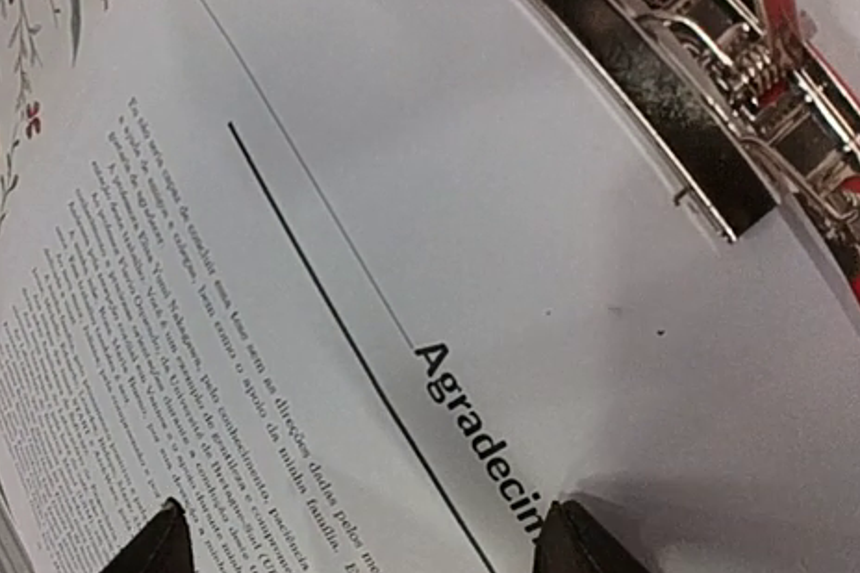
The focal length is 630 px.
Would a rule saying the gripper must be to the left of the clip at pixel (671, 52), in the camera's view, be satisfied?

yes

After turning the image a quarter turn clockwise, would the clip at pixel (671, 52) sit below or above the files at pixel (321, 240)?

below

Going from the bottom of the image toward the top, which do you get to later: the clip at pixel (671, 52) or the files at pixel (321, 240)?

the clip

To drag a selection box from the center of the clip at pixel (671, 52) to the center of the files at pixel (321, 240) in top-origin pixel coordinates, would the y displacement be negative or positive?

positive

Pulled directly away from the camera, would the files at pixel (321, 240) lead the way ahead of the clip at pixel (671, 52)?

yes

